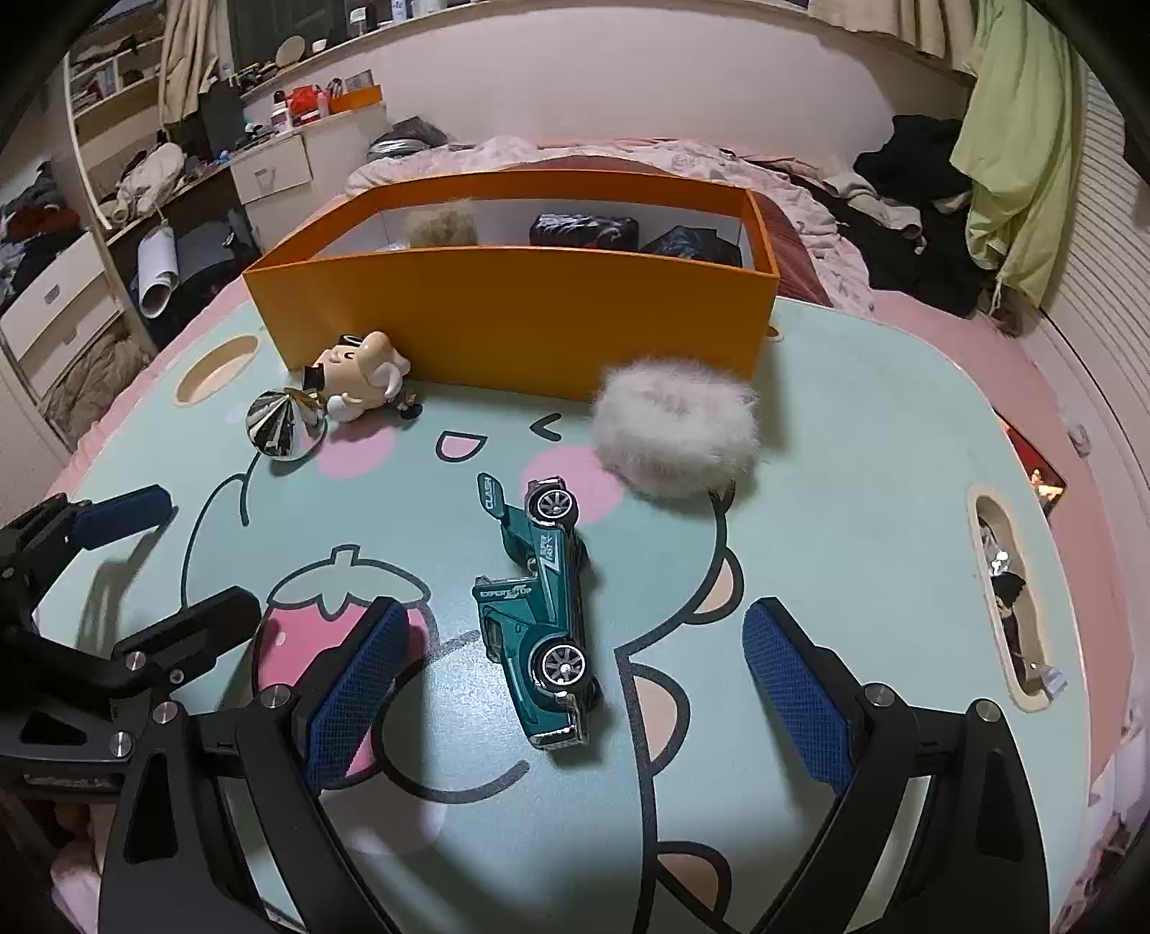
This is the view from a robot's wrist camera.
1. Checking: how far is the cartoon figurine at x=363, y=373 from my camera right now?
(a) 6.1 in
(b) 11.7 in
a
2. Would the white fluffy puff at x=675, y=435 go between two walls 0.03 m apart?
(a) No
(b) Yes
a
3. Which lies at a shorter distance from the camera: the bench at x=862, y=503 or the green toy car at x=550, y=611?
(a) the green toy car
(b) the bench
a
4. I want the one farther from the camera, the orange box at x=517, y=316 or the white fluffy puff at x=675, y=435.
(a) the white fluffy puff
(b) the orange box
b
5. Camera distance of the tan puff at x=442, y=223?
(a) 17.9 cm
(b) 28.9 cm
a
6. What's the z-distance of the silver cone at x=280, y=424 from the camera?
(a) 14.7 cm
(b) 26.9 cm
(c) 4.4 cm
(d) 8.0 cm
a
